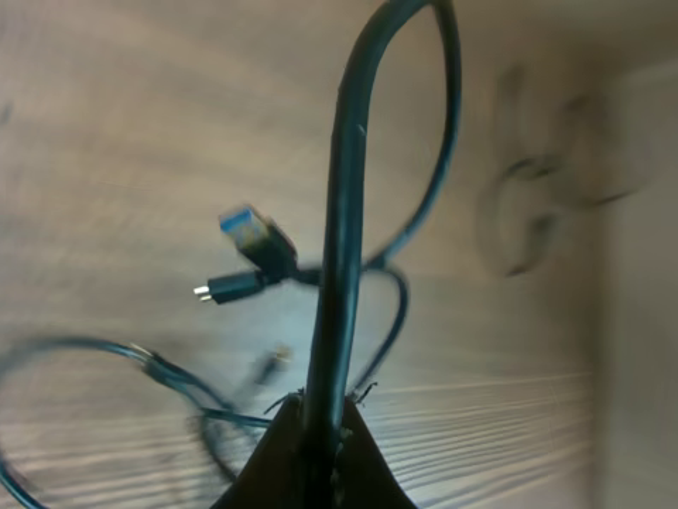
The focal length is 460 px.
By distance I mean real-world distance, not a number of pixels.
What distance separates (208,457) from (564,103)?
2.141ft

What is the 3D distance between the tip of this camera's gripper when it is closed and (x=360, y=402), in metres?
0.35

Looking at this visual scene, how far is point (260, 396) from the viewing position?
0.36 m

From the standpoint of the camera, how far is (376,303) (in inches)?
17.38

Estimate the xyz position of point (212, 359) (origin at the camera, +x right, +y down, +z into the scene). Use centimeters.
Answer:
(-9.5, 7.9, 34.0)

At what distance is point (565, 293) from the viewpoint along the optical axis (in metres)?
0.66

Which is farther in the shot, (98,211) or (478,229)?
(478,229)

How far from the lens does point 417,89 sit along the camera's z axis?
1.580 feet

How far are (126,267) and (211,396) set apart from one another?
11.4cm

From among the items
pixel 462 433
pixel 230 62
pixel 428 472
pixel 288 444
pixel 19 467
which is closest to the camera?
pixel 288 444

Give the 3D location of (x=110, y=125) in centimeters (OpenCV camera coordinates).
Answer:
(-15.3, -8.6, 29.9)

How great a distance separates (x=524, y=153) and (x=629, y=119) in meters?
0.31

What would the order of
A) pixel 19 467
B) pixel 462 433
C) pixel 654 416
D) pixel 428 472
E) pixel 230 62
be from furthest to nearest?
1. pixel 654 416
2. pixel 462 433
3. pixel 428 472
4. pixel 230 62
5. pixel 19 467

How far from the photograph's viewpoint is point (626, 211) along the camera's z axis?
0.76 metres

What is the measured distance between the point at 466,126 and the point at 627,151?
0.41 m

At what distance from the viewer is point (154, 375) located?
0.31 meters

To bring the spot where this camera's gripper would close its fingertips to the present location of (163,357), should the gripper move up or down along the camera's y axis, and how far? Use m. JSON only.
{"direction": "down", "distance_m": 0.038}

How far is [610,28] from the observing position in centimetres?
67.6

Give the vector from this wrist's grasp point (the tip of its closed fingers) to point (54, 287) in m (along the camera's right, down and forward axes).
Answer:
(-0.173, -0.013, 0.182)

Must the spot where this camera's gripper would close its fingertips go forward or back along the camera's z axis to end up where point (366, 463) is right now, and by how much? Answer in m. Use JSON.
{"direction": "back", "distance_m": 0.030}

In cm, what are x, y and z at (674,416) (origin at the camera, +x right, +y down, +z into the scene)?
(48.8, 23.6, 67.6)

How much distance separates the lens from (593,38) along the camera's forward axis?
70.1cm

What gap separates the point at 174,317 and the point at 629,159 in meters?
0.77

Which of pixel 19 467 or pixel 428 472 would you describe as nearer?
pixel 19 467

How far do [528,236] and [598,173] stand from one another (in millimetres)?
228

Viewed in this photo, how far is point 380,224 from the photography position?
44.7cm

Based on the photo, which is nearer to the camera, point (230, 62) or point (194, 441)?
point (194, 441)
